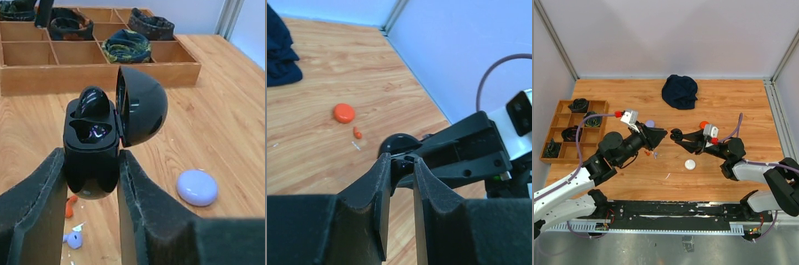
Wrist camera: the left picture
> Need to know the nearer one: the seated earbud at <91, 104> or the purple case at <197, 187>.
seated earbud
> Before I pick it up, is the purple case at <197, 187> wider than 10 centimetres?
nope
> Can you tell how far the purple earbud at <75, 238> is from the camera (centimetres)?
34.5
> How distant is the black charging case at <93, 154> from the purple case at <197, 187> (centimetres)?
32.0
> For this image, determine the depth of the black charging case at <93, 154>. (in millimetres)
117
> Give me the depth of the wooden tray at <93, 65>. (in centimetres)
55.4
